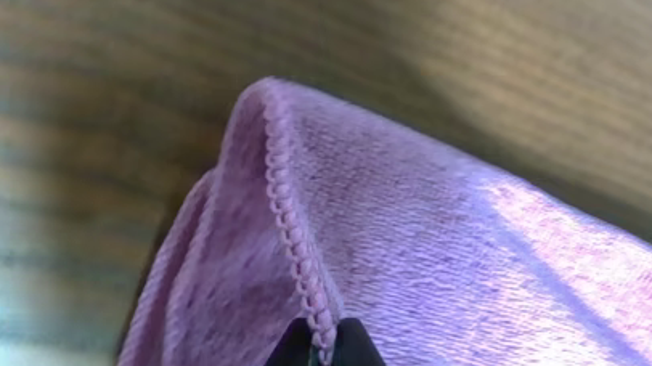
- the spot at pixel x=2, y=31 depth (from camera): 0.11 m
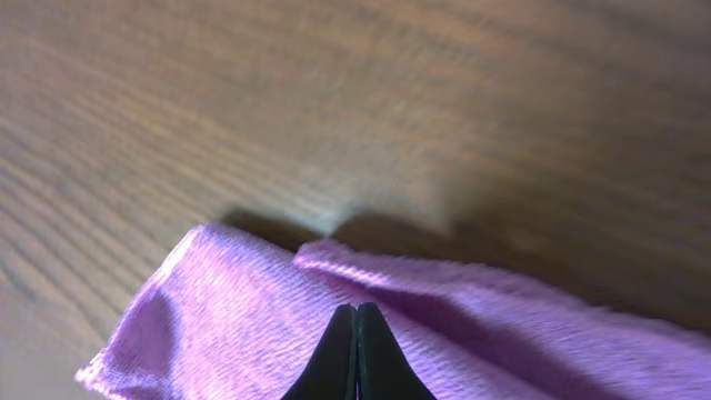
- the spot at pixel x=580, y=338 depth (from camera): 0.11 m
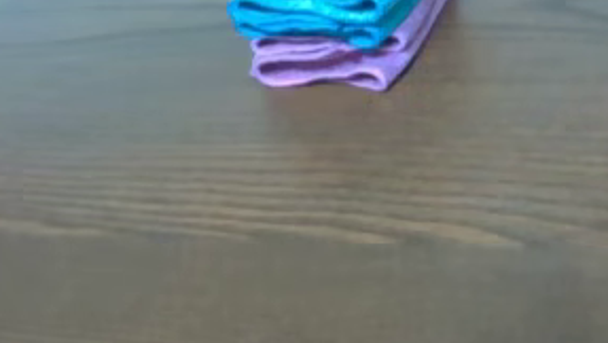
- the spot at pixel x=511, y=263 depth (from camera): 0.30 m
